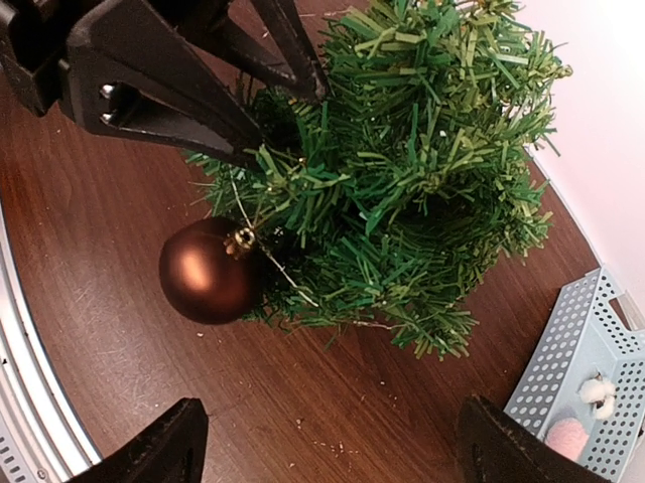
[request] If I'm looking through this camera, how far away is the spot at pixel 434,68, in centimeters?
[reply] 9.1 centimetres.
[request] Which is closest to the camera between the spot at pixel 478,58 and the spot at pixel 312,362?
[reply] The spot at pixel 478,58.
[request] If I drew a straight line from the spot at pixel 434,68 to the spot at pixel 271,257, how long would it be, in centimeters?
[reply] 9.1 centimetres.
[request] Does the spot at pixel 271,257 or the spot at pixel 470,427 sit farther from the camera?
[reply] The spot at pixel 271,257.
[request] Not the pixel distance, the real one: how far is the spot at pixel 84,369 from the spot at pixel 398,451, in centimeters?
[reply] 31.8 centimetres.
[request] What distance is the spot at pixel 84,369 from the camera at, in centimeters?
[reply] 25.0 centimetres.
[request] What's the depth of the spot at pixel 398,451 in this frame, in centimeters?
[reply] 29.4 centimetres.
[request] Can you estimate how far the spot at pixel 470,427 is from the spot at pixel 478,58, in centimeters?
[reply] 11.8 centimetres.
